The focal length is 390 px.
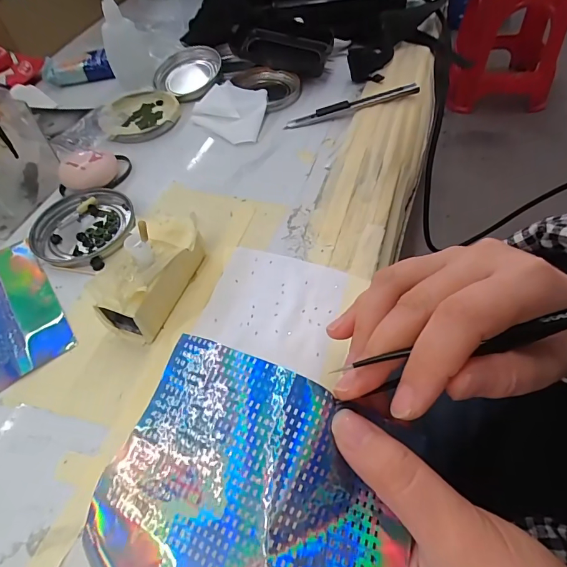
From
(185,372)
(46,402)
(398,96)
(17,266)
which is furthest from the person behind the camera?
(398,96)

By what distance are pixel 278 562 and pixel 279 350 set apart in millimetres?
115

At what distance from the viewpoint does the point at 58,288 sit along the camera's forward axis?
0.28 meters

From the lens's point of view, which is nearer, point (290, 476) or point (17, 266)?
point (290, 476)

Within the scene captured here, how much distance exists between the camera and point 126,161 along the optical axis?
36.4 cm

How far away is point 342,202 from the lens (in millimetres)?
310

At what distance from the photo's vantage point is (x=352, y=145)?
0.35 m

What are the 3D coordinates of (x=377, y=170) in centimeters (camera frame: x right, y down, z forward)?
(7.7, -9.3, 32.4)

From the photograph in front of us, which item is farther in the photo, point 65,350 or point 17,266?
point 17,266

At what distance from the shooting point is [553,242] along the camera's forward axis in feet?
0.74

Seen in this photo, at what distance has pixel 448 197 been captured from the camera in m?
1.58

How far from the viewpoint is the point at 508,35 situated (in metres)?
1.80

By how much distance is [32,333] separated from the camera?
257 millimetres

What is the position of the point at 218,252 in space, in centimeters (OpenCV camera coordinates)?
(-4.8, -2.3, 29.1)

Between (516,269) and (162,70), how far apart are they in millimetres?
444

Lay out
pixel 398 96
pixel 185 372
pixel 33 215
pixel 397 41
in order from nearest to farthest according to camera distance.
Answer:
pixel 185 372 < pixel 33 215 < pixel 398 96 < pixel 397 41

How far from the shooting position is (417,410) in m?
0.14

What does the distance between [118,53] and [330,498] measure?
1.569 ft

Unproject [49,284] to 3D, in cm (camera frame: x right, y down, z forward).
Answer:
(-16.9, 0.1, 28.3)

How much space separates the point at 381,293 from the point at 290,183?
18.5 centimetres

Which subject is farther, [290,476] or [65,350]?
[65,350]

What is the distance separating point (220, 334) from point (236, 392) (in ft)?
0.28

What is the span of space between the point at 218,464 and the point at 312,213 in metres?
0.20
